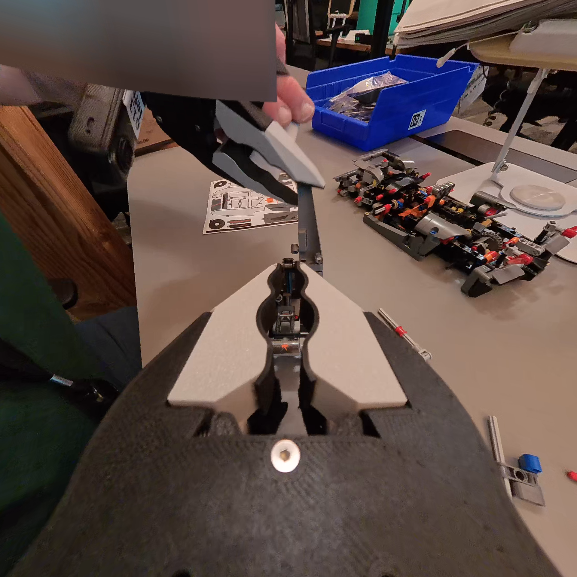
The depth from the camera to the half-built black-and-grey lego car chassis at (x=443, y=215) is 11.2 inches.
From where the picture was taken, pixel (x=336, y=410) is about 2.7 inches away.
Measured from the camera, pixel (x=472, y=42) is 11.4 inches away.
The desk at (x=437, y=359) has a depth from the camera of 8.4 inches.
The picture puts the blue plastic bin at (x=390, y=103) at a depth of 17.1 inches.
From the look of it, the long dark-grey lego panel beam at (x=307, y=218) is 7.8 inches from the camera.
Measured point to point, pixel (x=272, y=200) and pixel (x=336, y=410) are 14.7 inches apart.
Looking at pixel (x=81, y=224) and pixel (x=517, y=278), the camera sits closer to pixel (x=517, y=278).
